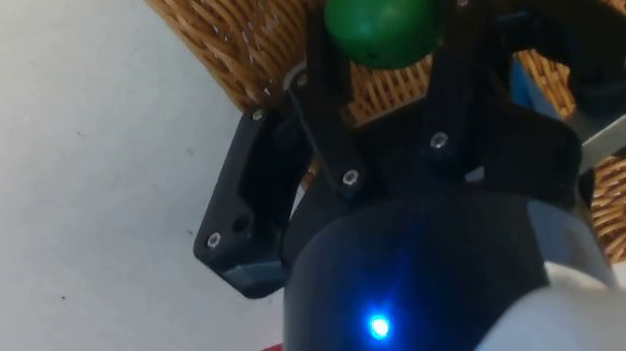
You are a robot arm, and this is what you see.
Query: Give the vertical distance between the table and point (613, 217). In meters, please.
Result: 0.054 meters.
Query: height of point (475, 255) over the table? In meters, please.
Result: 0.197 meters.
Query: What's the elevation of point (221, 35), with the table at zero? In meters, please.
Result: 0.059 meters.
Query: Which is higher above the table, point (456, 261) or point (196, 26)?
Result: Point (456, 261).
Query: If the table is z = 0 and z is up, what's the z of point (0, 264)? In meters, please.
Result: 0.000 meters.
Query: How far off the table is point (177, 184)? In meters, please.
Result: 0.000 meters.
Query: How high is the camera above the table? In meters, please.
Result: 0.264 meters.
